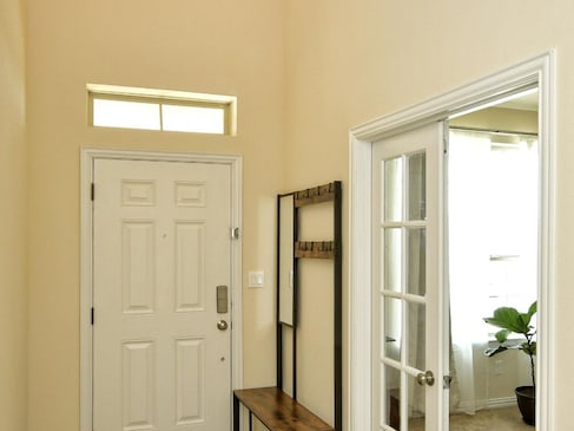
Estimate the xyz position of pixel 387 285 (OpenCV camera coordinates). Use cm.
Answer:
(50, 34, 267)

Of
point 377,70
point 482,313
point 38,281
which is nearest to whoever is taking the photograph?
point 377,70

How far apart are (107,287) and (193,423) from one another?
1081 mm

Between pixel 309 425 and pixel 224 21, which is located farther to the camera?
pixel 224 21

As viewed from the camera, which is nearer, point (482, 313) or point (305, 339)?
point (305, 339)

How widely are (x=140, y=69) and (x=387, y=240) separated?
2.04m

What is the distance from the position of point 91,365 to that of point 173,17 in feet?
7.73

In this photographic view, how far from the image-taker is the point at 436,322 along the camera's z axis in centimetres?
226

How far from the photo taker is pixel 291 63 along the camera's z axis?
3783 mm

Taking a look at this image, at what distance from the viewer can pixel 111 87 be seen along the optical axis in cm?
356

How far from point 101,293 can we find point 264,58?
6.45 ft

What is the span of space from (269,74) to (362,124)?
1364mm

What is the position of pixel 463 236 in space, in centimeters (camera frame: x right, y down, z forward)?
(152, 18, 465)

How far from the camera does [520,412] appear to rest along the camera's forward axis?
476cm

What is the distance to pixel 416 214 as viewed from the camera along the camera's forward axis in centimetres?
243

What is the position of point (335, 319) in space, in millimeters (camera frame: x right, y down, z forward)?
(262, 562, 2922)

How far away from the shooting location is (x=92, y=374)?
341cm

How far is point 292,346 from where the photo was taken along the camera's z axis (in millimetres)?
3574

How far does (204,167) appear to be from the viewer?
3713 mm

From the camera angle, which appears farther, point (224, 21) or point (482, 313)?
point (482, 313)

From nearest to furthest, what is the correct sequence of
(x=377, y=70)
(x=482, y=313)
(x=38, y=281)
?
1. (x=377, y=70)
2. (x=38, y=281)
3. (x=482, y=313)

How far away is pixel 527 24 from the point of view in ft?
5.73

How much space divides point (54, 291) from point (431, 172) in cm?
240
